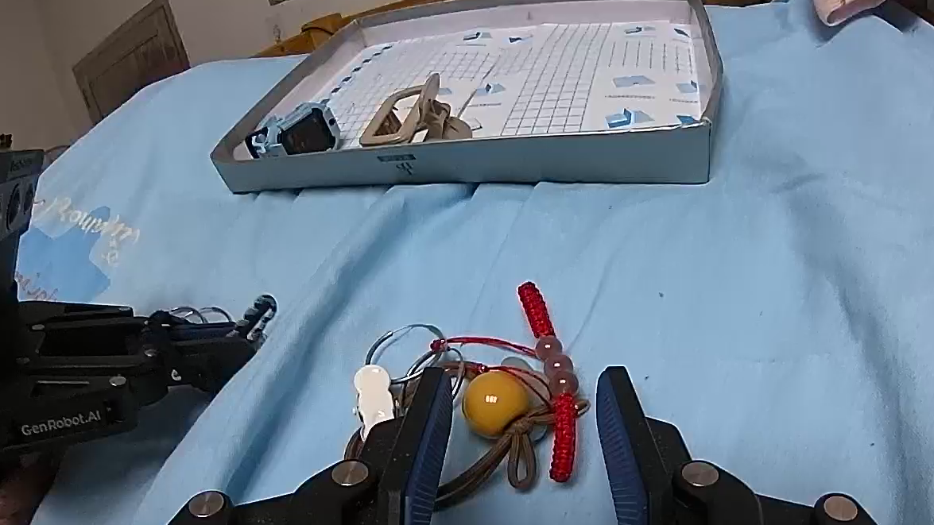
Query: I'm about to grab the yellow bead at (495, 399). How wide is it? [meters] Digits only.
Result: 0.017
